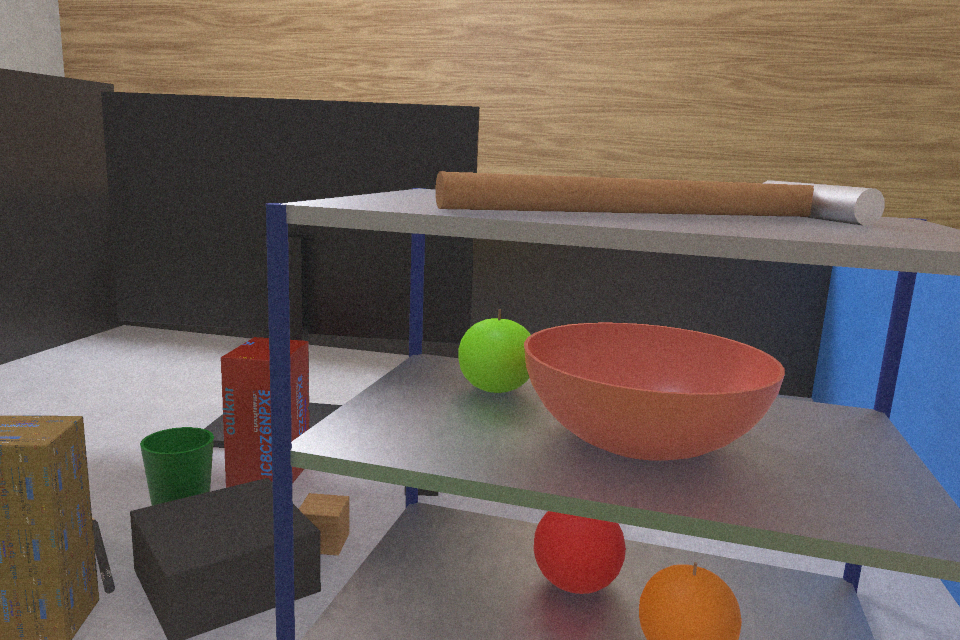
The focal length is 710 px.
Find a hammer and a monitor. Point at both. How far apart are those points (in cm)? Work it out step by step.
Hammer: pixel (657, 196), depth ≈ 51.0 cm
Monitor: pixel (280, 152), depth ≈ 93.5 cm
Offset across the image ≈ 40.9 cm
Depth offset = 93.5 − 51.0 = 42.5 cm
Total distance = √(offset across the image² + depth offset²) = √(40.9² + 42.5²) = 59.0 cm
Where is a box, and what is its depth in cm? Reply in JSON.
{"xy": [217, 557], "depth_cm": 59.3}
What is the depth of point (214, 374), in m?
1.247
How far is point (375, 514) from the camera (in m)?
0.799
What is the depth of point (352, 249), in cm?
95.4
